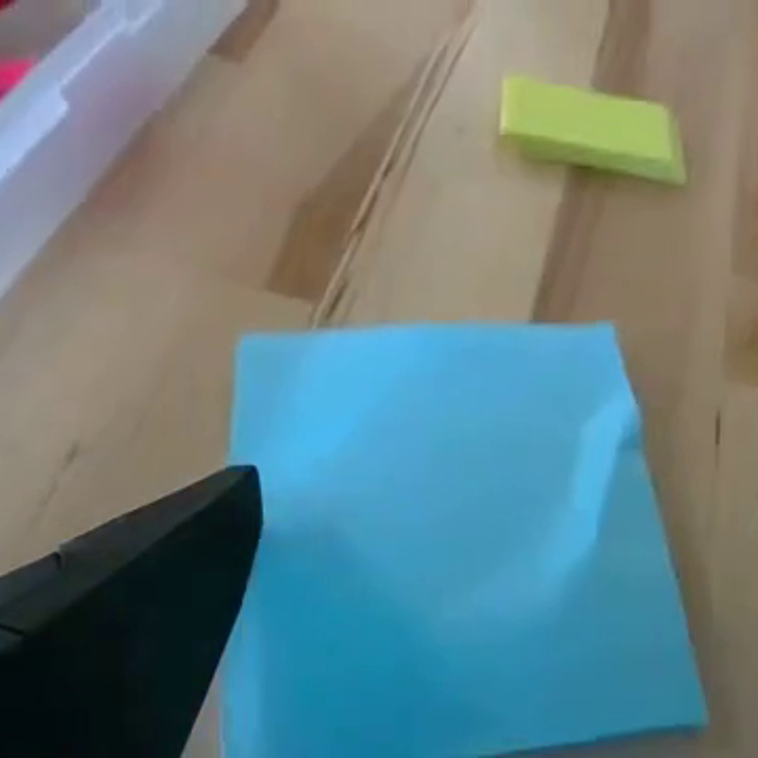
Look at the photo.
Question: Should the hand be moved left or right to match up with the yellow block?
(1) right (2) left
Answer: 1

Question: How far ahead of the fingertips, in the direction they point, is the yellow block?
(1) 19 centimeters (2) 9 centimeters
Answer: 2

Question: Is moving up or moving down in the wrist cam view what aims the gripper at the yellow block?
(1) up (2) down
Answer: 1

